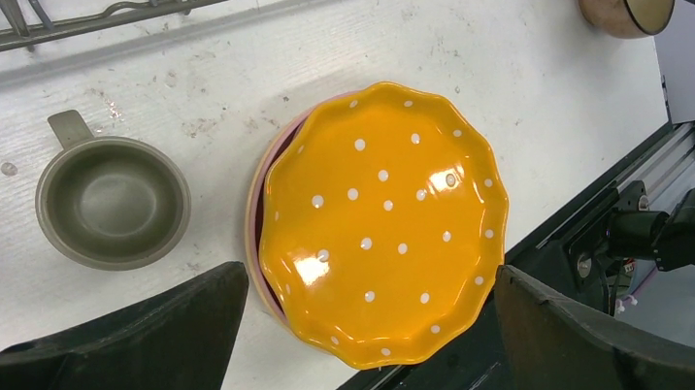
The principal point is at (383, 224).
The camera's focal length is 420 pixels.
Using camera axes x right, y down, z forward, what displacement in inches would take the gripper's fingertips to the grey-green cup?
=> (-6.0, -1.2, 3.7)
